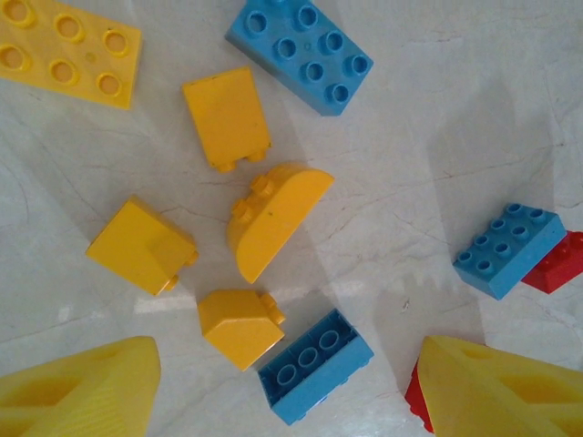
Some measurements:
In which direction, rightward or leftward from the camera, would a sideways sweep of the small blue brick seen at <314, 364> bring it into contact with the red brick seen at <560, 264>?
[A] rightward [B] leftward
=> [A]
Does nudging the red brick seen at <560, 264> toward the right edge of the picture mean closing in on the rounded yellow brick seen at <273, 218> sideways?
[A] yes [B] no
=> [B]
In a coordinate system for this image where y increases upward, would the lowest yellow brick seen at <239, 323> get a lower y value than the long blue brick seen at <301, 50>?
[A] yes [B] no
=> [A]
